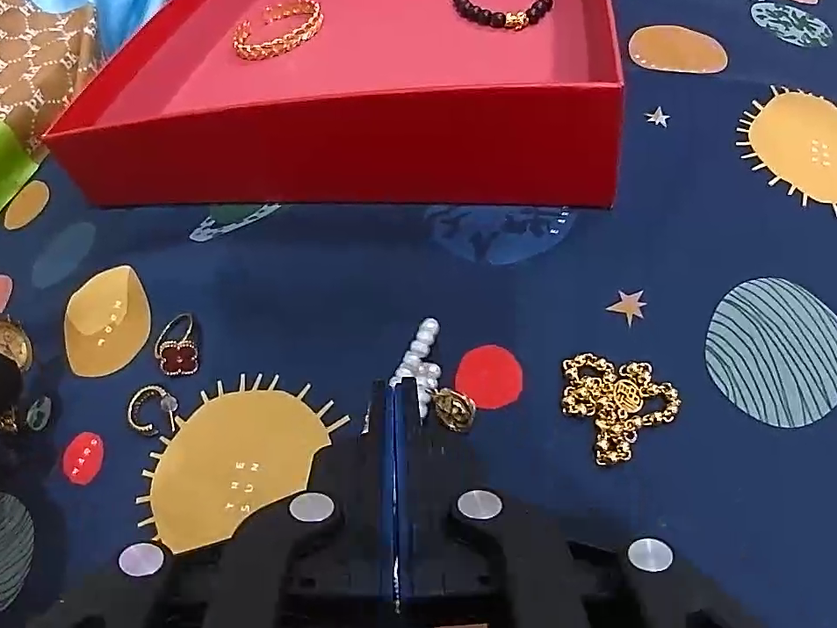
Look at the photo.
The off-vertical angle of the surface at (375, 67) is 89°.
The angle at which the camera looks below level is 56°.
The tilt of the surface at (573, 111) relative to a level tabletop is 90°.
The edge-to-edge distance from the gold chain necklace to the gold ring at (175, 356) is 12 centimetres.
